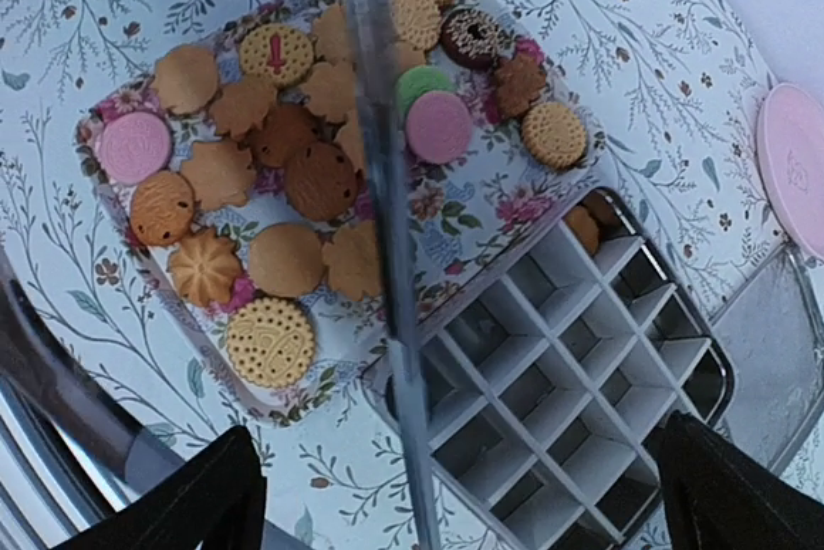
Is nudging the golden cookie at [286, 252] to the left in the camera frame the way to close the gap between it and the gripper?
no
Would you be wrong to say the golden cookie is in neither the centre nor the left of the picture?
yes
